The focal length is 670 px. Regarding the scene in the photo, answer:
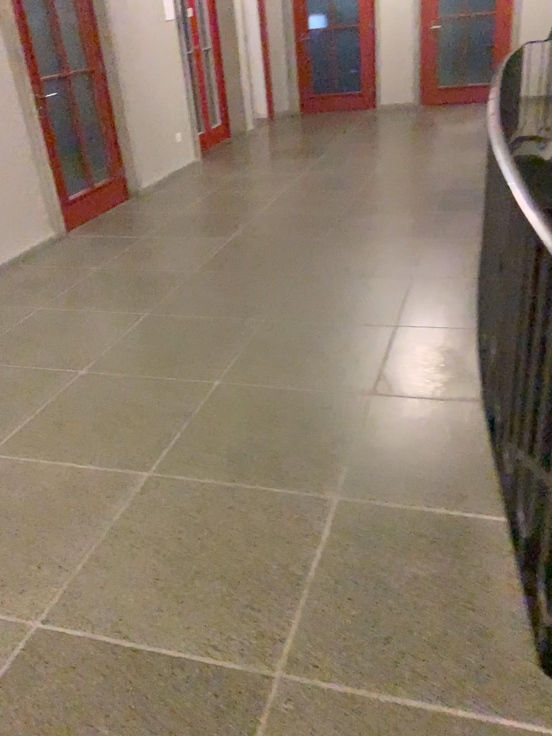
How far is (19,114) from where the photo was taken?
4522 mm

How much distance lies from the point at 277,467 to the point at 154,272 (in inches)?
90.6

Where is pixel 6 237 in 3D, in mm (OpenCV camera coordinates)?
(-1826, -884, 4538)

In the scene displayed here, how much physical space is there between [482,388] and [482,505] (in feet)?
2.36

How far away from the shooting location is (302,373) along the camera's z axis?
9.70ft

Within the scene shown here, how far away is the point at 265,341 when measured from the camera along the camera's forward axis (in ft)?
10.7

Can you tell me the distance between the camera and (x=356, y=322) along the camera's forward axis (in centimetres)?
336

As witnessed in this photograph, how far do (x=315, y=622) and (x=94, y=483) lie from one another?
100 centimetres

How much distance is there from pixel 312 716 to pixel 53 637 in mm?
723

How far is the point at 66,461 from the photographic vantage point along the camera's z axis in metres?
2.51

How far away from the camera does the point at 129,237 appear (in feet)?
16.4

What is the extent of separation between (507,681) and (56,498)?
1.52 meters

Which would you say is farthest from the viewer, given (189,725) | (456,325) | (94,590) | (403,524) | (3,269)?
(3,269)

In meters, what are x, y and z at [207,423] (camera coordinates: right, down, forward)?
(-0.27, 0.22, 2.66)

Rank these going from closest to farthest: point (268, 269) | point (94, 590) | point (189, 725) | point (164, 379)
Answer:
1. point (189, 725)
2. point (94, 590)
3. point (164, 379)
4. point (268, 269)

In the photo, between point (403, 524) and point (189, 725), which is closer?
point (189, 725)

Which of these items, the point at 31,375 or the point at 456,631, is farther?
the point at 31,375

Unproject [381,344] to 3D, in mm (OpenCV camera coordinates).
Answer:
(491, -109, 3122)

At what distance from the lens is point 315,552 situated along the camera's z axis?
6.47ft

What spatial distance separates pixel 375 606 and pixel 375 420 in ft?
3.00

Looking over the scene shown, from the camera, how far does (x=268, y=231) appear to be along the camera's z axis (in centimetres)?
482

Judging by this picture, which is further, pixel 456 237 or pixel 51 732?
pixel 456 237

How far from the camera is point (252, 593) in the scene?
1.85 m
